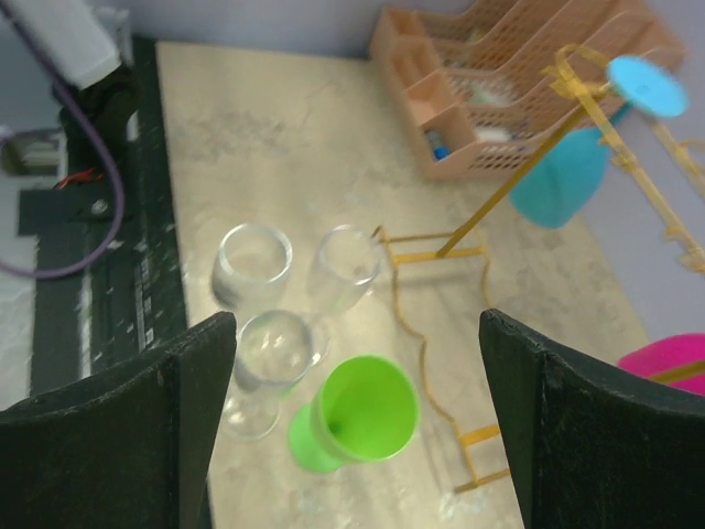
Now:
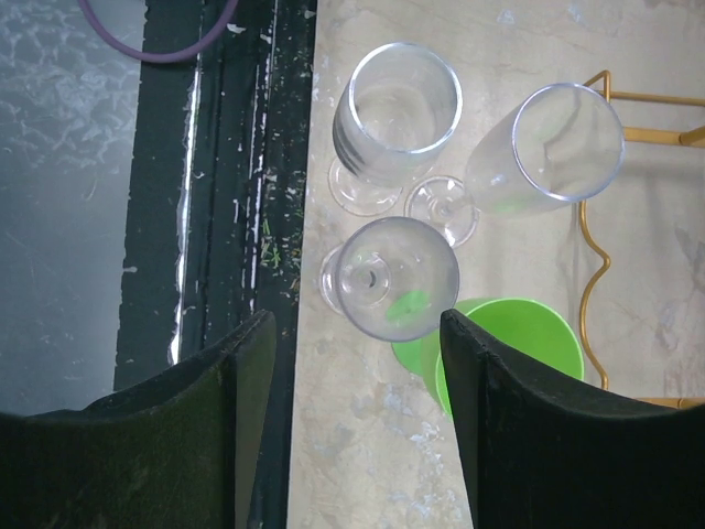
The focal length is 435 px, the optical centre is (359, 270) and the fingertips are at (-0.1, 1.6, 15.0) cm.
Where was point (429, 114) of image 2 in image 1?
[274, 263]
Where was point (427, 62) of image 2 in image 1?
[266, 233]
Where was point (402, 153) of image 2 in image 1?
[264, 284]
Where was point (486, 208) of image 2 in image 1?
[327, 313]
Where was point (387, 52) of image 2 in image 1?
[239, 231]
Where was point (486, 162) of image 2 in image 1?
[315, 281]
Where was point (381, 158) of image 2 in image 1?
[250, 291]
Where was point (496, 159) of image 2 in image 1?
[318, 274]
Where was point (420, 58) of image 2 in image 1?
[261, 232]
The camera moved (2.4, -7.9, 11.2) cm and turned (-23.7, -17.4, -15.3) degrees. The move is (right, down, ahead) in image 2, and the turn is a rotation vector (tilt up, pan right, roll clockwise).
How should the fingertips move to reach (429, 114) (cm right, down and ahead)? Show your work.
Same point in image 1: (274, 263)
Lens distortion: small
Without the rotation = (274, 263) rotated by (23.7, 17.4, 15.3) degrees = (437, 66)
Parallax in y = 66 − 114 = -48 px
Pixels from centre = 66 − 270 = -204 px
Depth = (focal length × move down − pixels from centre × move ahead) ÷ parallax = (435 × (-7.9) − (-204) × 11.2) ÷ (-48) = (-3436.5 − (-2284.8)) ÷ (-48) = -1151.7 ÷ (-48) = 24.0 cm
Right of the camera = (x − centre x) × depth ÷ focal length = (429 − 359) × 24.0 ÷ 435 = 3.9 cm
Down from the camera = (y − centre y) × depth ÷ focal length = (114 − 270) × 24.0 ÷ 435 = -8.6 cm
Offset = (right, down, depth) − fingertips = (3.9, -8.6, 24.0) − (-0.1, 1.6, 15.0) = (4.0, -10.2, 9.0) cm
Is that point where the fingertips would close? no
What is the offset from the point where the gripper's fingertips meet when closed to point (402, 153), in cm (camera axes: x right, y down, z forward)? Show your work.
Same point in image 1: (264, 284)
Lens distortion: small
Without the rotation = (264, 284) rotated by (23.7, 17.4, 15.3) degrees = (421, 88)
Parallax in y = 88 − 153 = -65 px
Pixels from centre = 88 − 270 = -182 px
Depth = (focal length × move down − pixels from centre × move ahead) ÷ parallax = (435 × (-7.9) − (-182) × 11.2) ÷ (-65) = (-3436.5 − (-2038.4)) ÷ (-65) = -1398.1 ÷ (-65) = 21.5 cm
Right of the camera = (x − centre x) × depth ÷ focal length = (402 − 359) × 21.5 ÷ 435 = 2.1 cm
Down from the camera = (y − centre y) × depth ÷ focal length = (153 − 270) × 21.5 ÷ 435 = -5.8 cm
Offset = (right, down, depth) − fingertips = (2.1, -5.8, 21.5) − (-0.1, 1.6, 15.0) = (2.2, -7.4, 6.5) cm
Is that point where the fingertips would close? no
